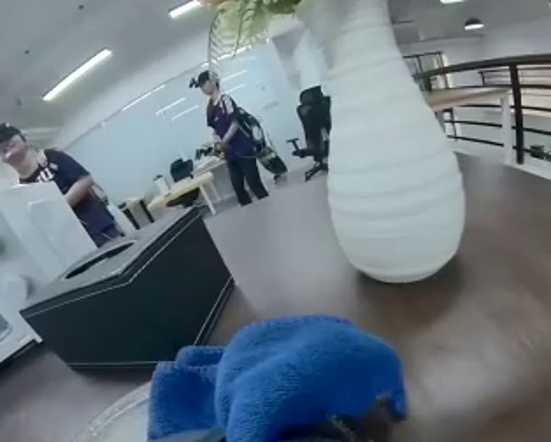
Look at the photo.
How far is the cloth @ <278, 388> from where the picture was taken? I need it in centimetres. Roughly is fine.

It's about 8 centimetres away.

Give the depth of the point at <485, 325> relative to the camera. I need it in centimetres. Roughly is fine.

That's 13 centimetres.

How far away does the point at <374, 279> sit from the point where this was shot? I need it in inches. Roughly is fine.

Its depth is about 8 inches.

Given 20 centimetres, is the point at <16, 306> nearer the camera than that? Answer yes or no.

No

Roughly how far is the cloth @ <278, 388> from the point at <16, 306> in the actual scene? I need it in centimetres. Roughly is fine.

I get 46 centimetres.

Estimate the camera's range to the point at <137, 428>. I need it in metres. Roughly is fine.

Looks like 0.13 metres.

